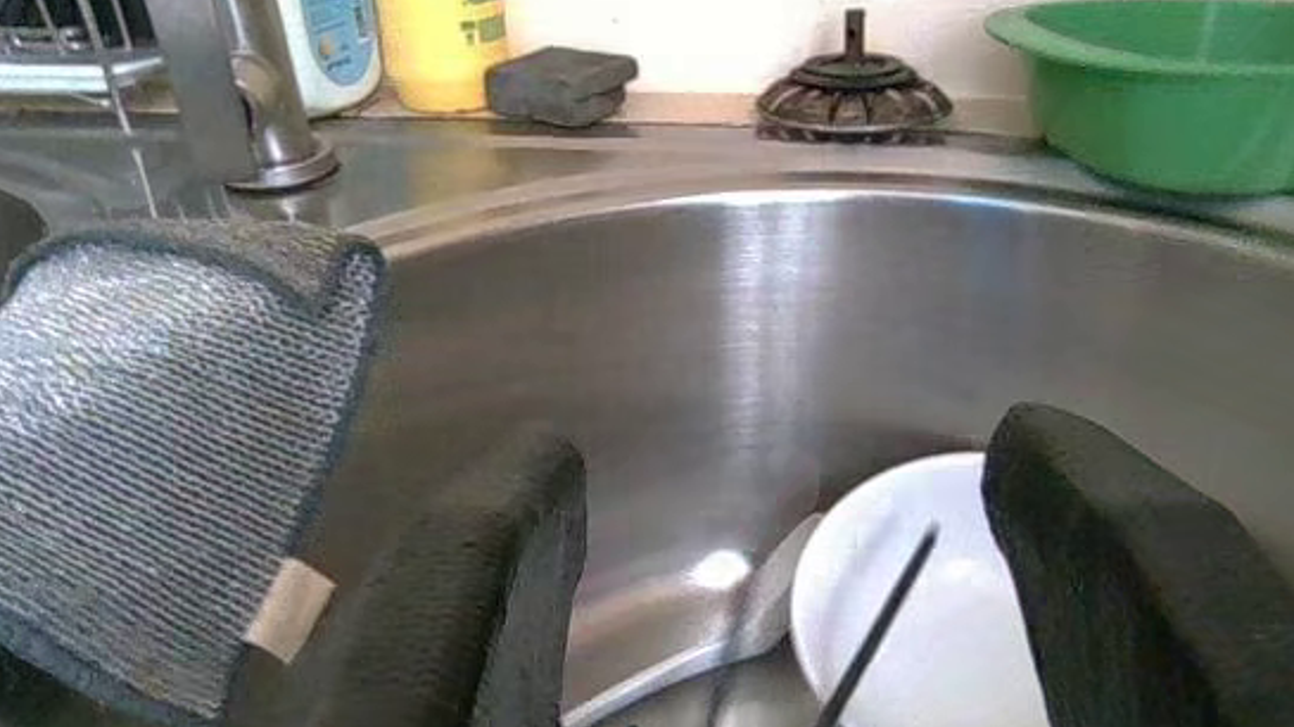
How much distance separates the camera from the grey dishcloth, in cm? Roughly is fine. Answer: 22
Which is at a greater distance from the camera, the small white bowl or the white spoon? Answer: white spoon
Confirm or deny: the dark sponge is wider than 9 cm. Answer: no
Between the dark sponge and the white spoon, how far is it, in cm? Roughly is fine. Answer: 22
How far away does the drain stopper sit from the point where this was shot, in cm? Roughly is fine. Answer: 37
